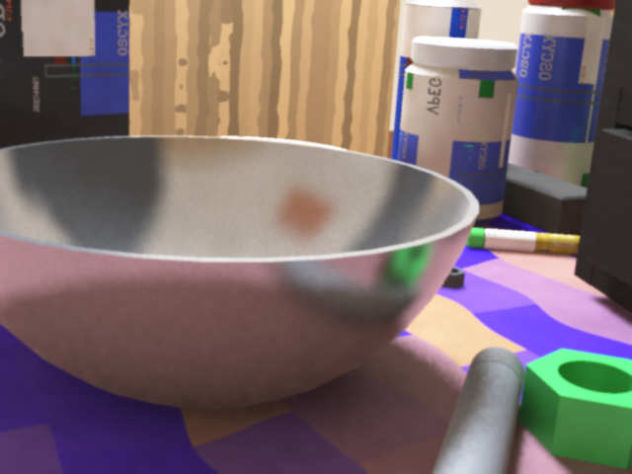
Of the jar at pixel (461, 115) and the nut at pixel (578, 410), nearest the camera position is the nut.
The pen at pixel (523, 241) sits 47.6 centimetres from the camera.
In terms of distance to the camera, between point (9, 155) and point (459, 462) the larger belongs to point (9, 155).
